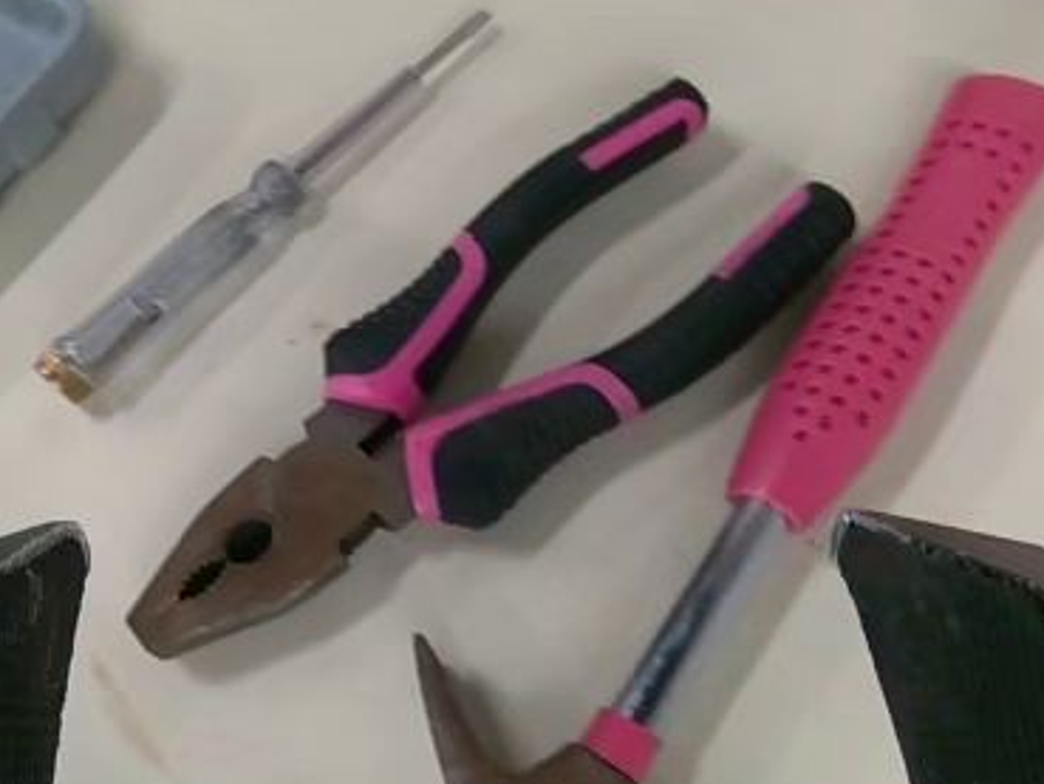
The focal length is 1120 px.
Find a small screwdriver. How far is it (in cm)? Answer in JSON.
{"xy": [83, 358], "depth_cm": 23.2}
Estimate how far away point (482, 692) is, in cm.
19.3
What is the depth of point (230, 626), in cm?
20.1
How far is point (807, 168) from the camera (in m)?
0.220
